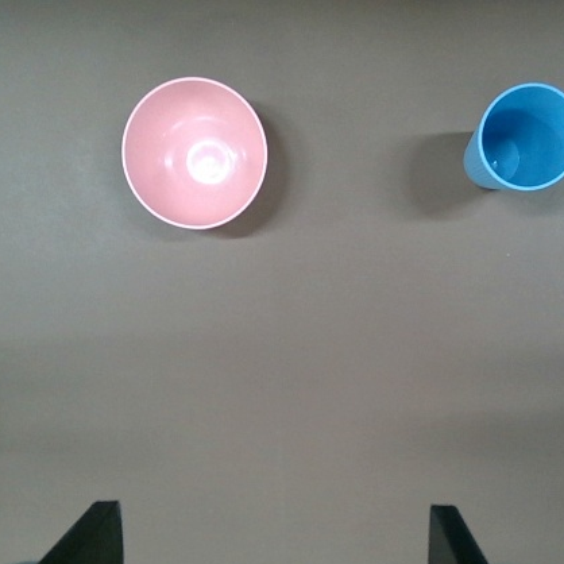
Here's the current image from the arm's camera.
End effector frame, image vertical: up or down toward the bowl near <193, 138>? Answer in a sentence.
Shift up, then it points at the bowl near <193, 138>.
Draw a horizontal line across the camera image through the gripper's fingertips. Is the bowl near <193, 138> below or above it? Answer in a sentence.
In the camera image, the bowl near <193, 138> is above the gripper's fingertips.
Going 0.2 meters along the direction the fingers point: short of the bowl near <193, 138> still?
yes
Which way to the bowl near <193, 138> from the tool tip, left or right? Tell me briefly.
left
